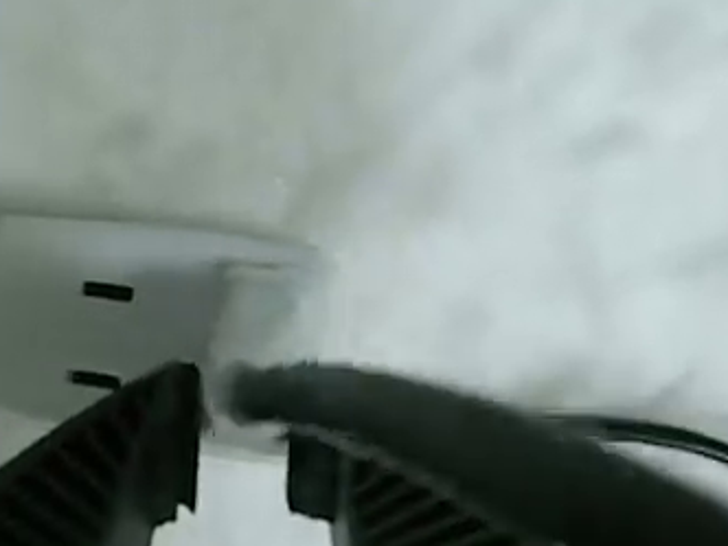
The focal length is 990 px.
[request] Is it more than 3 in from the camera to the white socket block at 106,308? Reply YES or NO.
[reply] YES
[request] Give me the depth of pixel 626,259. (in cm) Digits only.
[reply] 16.7
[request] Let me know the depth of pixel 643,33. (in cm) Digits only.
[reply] 16.5
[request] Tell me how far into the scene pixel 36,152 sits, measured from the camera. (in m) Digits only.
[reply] 0.154
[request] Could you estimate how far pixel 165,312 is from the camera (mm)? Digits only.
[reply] 144
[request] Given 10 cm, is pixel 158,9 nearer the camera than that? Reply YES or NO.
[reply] NO
